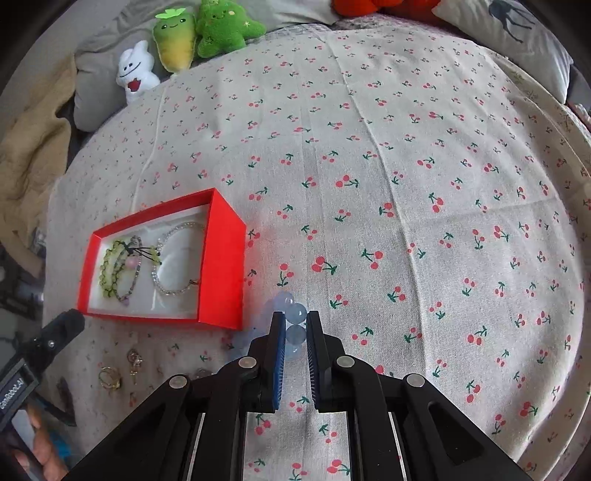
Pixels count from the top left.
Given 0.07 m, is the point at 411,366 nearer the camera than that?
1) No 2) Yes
1
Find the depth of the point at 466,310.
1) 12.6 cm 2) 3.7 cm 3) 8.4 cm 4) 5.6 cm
1
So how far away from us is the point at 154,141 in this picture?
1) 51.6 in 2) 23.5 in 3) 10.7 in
3
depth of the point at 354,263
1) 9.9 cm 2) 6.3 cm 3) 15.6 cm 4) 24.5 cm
3
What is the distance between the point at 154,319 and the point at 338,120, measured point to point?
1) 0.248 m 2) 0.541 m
1
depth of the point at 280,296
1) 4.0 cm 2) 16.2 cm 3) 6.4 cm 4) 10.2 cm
2
